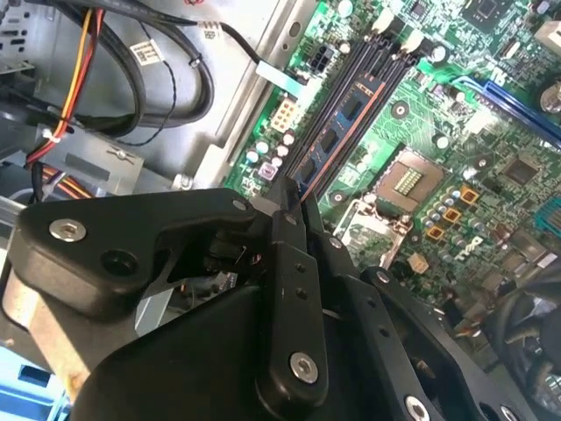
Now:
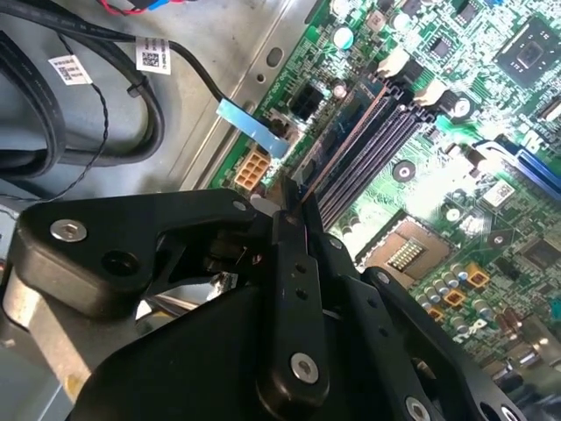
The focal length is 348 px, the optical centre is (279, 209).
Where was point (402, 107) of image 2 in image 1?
[393, 56]
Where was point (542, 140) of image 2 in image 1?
[506, 75]
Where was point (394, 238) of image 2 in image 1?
[397, 166]
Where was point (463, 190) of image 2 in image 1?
[449, 122]
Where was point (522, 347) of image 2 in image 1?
[515, 258]
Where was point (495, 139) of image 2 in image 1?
[467, 75]
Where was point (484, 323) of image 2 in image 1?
[480, 240]
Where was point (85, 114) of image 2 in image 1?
[154, 87]
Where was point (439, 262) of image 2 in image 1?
[436, 185]
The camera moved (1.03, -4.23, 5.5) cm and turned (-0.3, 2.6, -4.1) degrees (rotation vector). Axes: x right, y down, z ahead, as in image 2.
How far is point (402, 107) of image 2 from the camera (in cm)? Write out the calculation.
Same point in image 1: (393, 56)
Lens distortion: small
Corrected for the turn = (393, 56) rotated by (0.3, -2.6, 4.1) degrees = (387, 64)
Shift in y = 64 - 107 = -43 px
Pixels from centre = 64 - 209 = -145 px
Depth = (focal length * move down - pixels from centre * move ahead) / shift = (348 * (-4.23) - (-145) * 5.5) / (-43) = (-1472.04 - (-797.5)) / (-43) = -674.54 / (-43) = 15.7 cm
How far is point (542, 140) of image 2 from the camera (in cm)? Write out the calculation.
Same point in image 1: (506, 75)
Lens distortion: small
Corrected for the turn = (506, 75) rotated by (0.3, -2.6, 4.1) degrees = (493, 92)
Shift in x = 493 - 542 = -49 px
Pixels from centre = 493 - 279 = 214 px
Depth = (focal length * move right - pixels from centre * move ahead) / shift = (348 * 1.03 - 214 * 5.5) / (-49) = (358.44 - 1177) / (-49) = -818.56 / (-49) = 16.7 cm
